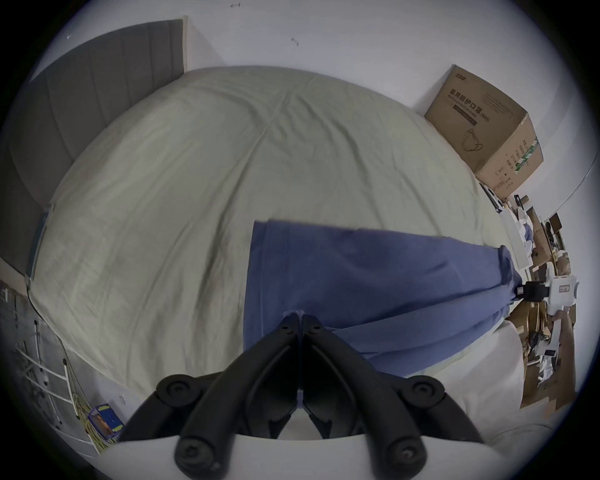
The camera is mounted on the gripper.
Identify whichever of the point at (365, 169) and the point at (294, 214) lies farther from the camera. The point at (365, 169), by depth.
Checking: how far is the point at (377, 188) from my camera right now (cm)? It's roughly 25.0 centimeters from the lens.
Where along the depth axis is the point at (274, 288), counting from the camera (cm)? It's roughly 15.4 centimeters from the lens.
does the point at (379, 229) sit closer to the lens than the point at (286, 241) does No.
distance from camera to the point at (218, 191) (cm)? About 18.9 centimeters.
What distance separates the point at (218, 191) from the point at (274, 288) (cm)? ~12.9 centimeters
